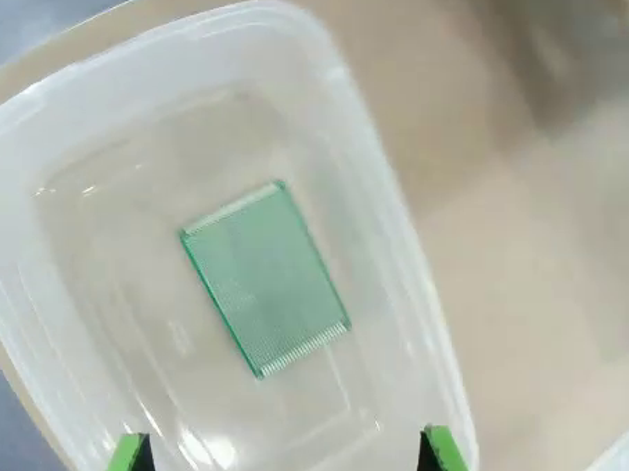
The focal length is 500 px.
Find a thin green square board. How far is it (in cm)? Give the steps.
Location: (252, 252)
Edge pixels: (229, 203), (304, 354)
Size in the image = √((304 − 229)² + (354 − 203)²) = 169 px
Real size ≈ 12.0 cm
Distance from the camera = focal length × real size ÷ size in the image = 500 × 12.0 ÷ 169 = 35.5 cm
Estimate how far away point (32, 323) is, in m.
0.237
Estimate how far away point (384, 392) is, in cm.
38.3
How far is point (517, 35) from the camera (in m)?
0.362
